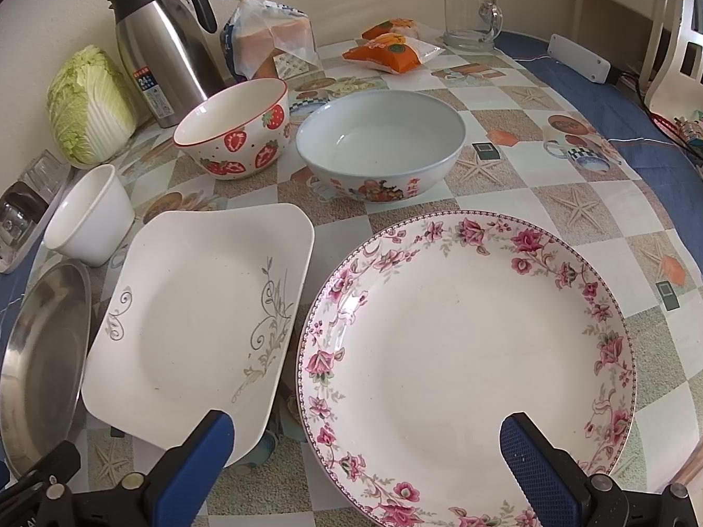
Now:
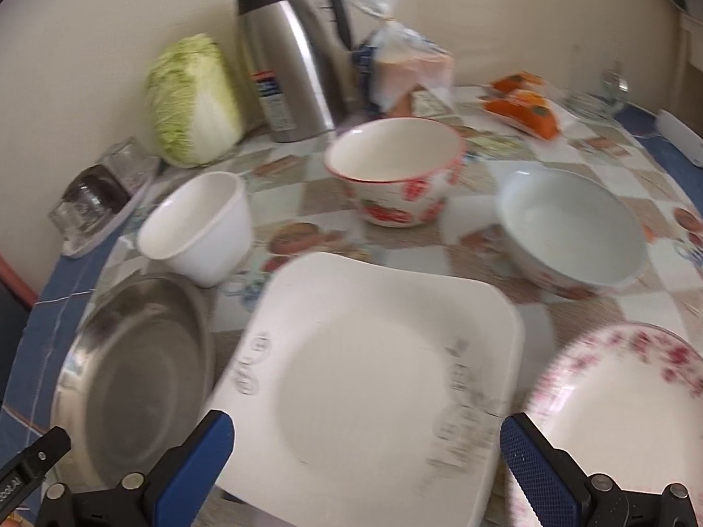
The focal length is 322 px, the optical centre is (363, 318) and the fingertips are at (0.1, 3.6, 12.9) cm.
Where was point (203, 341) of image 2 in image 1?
[88, 307]
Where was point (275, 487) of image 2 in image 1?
[138, 413]
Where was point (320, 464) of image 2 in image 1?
[168, 387]
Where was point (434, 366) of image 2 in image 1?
[252, 287]
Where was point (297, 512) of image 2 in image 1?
[154, 432]
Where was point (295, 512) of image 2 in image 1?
[153, 432]
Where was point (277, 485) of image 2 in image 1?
[140, 412]
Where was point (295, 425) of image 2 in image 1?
[151, 358]
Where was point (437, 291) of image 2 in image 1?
[251, 221]
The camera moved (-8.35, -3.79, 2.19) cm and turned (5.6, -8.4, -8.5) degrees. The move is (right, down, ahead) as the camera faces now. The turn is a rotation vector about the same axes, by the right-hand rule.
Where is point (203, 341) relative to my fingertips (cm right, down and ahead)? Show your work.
In image 1: (88, 307)
Lens distortion: too large to triangulate
Estimated depth: about 19.8 cm
Right of the camera: about -10.8 cm
Down from the camera: about 1.6 cm
From the fingertips = (right, down, depth) - fingertips = (-10.8, 1.6, 19.8) - (0.1, 3.6, 12.9) = (-10.9, -2.0, 6.9) cm
Between the fingers? no
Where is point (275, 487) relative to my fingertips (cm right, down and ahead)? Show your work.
In image 1: (138, 413)
Lens distortion: too large to triangulate
Estimated depth: about 15.8 cm
Right of the camera: about -5.0 cm
Down from the camera: about 9.4 cm
From the fingertips = (right, down, depth) - fingertips = (-5.0, 9.4, 15.8) - (0.1, 3.6, 12.9) = (-5.1, 5.8, 2.9) cm
Between the fingers? no
